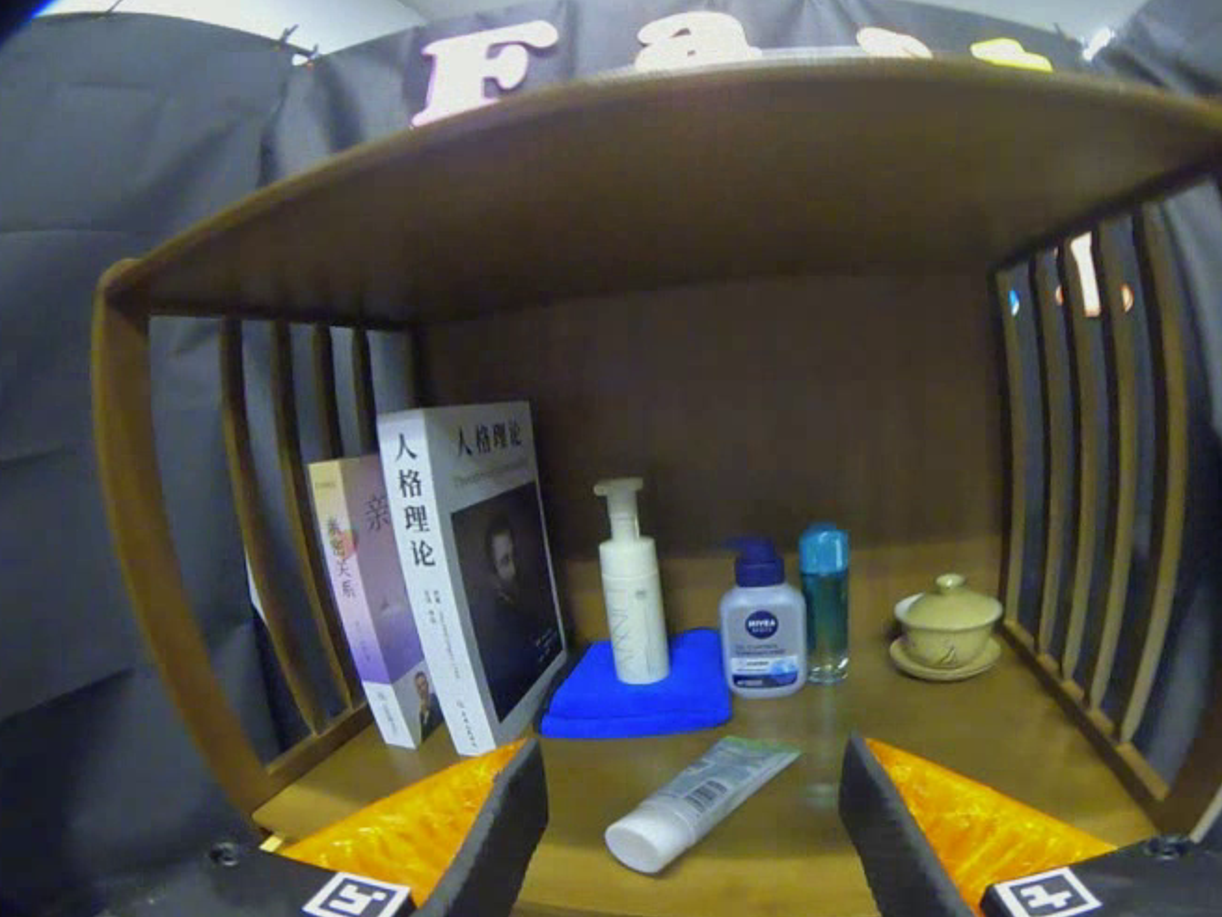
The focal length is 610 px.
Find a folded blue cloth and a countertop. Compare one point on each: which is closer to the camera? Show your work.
Folded blue cloth: at (636, 698), depth ~ 41.3 cm
Countertop: at (781, 867), depth ~ 25.5 cm
Depths: 25.5 < 41.3
Answer: countertop
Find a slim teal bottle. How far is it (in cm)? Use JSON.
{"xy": [824, 599], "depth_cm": 43.6}
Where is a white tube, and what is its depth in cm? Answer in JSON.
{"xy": [697, 804], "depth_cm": 27.9}
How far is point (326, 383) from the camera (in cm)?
39.9
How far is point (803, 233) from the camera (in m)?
0.363
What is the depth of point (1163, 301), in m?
0.222
